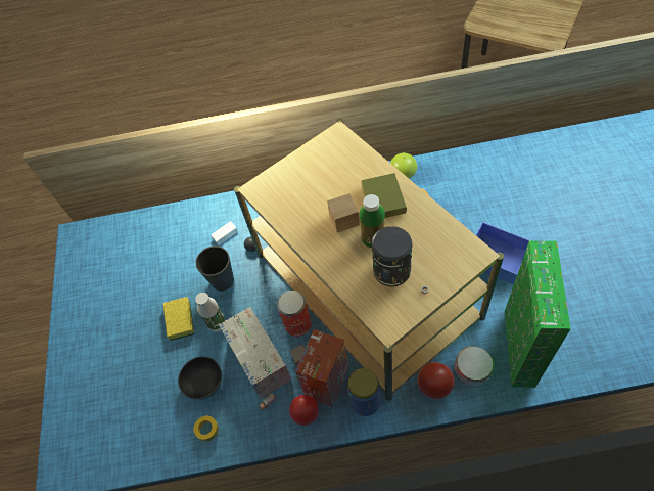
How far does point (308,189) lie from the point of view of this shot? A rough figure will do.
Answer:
1.3 m
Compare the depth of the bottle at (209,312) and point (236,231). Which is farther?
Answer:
point (236,231)
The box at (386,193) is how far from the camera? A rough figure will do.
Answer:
1.3 m
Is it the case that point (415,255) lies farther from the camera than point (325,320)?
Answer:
no
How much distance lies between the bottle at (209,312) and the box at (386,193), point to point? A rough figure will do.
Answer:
0.5 m
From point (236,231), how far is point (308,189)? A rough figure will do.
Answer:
0.4 m
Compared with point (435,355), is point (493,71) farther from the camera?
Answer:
yes
